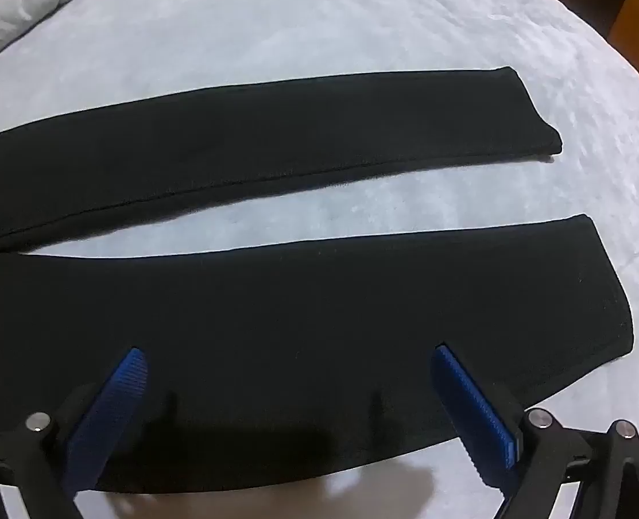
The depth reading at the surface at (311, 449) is 0.166 metres.
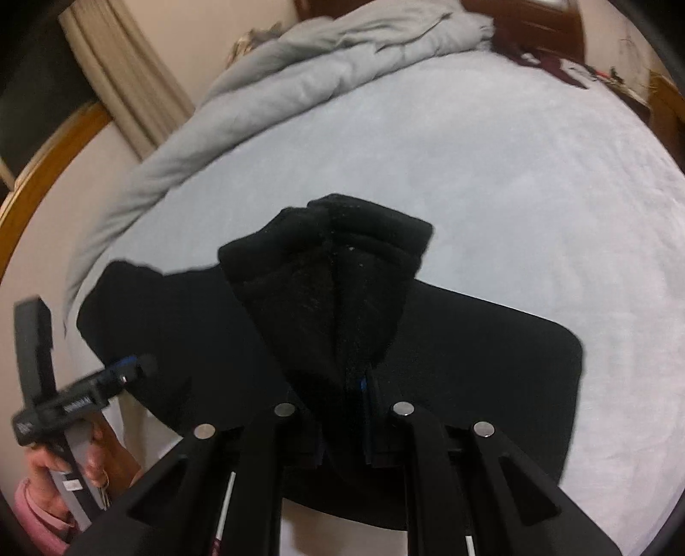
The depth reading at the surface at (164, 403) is 0.210 metres.
